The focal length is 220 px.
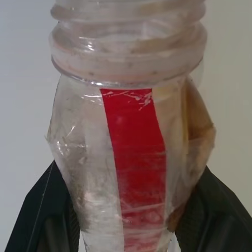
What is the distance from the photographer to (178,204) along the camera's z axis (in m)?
0.069

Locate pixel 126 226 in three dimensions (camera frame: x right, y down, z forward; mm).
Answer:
(0, 32, 70)

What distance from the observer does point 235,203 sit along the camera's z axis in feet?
0.223

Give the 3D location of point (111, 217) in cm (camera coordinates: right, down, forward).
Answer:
(-0.4, 2.9, 6.8)

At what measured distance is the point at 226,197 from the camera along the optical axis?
0.067m

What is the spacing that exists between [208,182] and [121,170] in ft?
0.088

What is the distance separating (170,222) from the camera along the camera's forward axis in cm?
7.2

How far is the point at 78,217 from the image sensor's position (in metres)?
0.070

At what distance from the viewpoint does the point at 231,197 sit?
0.224 ft

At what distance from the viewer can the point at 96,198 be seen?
6.6 centimetres

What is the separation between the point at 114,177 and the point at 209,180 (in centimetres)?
2.9

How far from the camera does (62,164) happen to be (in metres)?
0.066

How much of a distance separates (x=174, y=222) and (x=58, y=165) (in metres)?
0.041

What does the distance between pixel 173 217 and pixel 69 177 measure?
0.035 meters

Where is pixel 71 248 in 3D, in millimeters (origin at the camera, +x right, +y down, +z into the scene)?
(-17, 39, 69)

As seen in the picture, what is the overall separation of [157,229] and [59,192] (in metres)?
0.034

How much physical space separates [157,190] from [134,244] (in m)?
0.024

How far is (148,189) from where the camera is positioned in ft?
0.212
